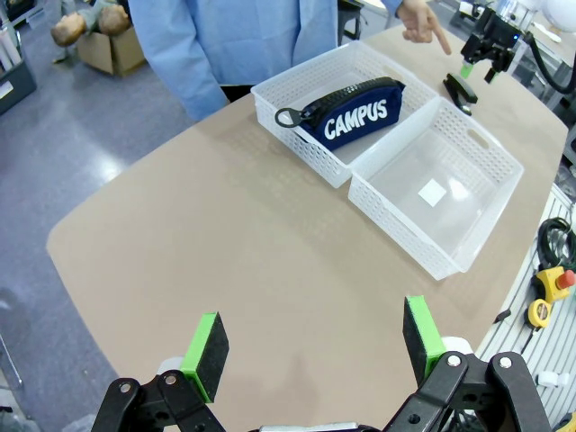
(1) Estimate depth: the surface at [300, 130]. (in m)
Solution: The depth is 0.467 m.
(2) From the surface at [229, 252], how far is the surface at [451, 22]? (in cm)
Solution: About 309.4 cm.
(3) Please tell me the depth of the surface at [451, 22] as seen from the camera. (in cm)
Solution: Close to 235.3 cm.
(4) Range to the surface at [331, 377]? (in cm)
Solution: Roughly 38.5 cm from the viewpoint.
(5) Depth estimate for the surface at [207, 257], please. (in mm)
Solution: 445 mm, roughly.
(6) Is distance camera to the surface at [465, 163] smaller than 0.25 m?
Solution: no
